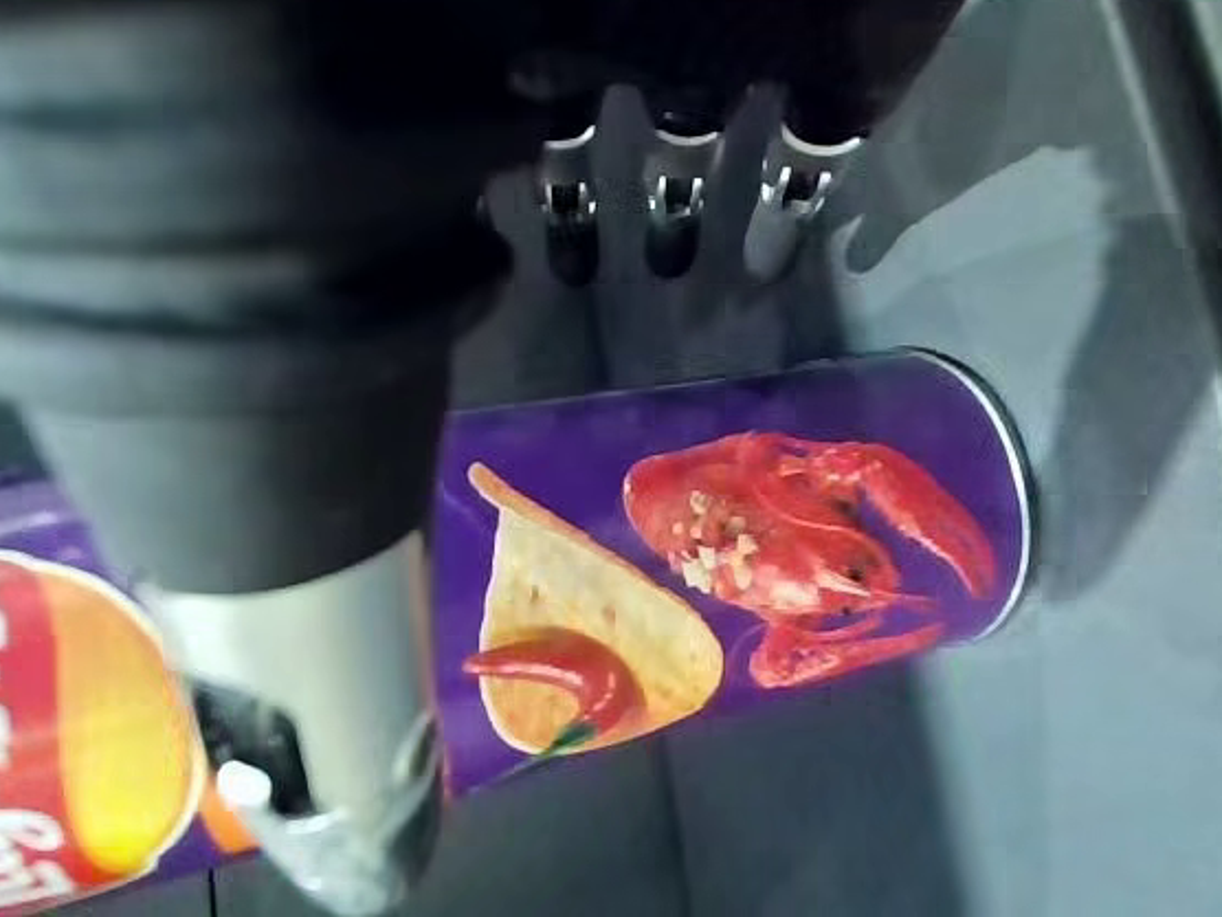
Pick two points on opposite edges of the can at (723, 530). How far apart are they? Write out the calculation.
Actual span ~ 5.7 cm
Endpoints: (703, 384), (748, 708)
Span in the image = sqrt((748 - 703)**2 + (708 - 384)**2) = 327 px
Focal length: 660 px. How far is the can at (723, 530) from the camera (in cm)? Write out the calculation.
Depth = focal length * actual span / span in the image = 660 * 5.7 / 327 = 11.5 cm
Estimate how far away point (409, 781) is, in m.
0.08
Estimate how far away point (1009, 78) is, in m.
0.13
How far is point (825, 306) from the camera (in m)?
0.18
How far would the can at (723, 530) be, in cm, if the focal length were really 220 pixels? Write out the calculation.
Depth = focal length * actual span / span in the image = 220 * 5.7 / 327 = 3.8 cm
